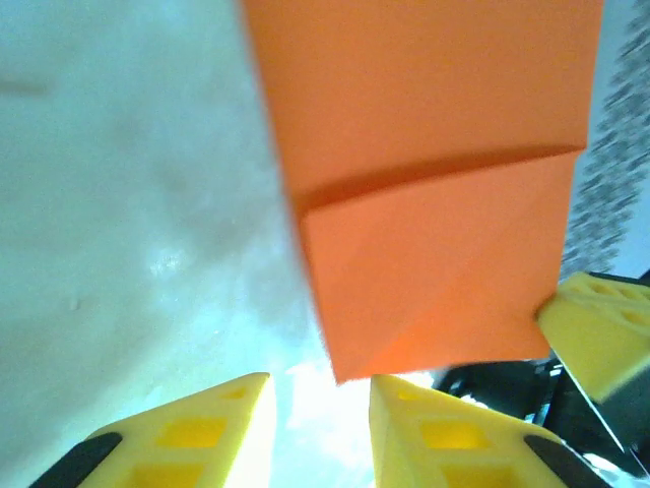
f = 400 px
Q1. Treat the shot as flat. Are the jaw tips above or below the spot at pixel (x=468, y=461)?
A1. The jaw tips appear above the spot at pixel (x=468, y=461) in the shot.

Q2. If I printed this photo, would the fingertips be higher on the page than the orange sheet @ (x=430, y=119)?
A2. No.

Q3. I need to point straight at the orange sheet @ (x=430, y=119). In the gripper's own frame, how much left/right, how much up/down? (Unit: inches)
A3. It's 1.3 inches right and 2.1 inches up in the gripper's frame.

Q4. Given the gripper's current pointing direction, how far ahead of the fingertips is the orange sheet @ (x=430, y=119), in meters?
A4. Still 0.056 meters.

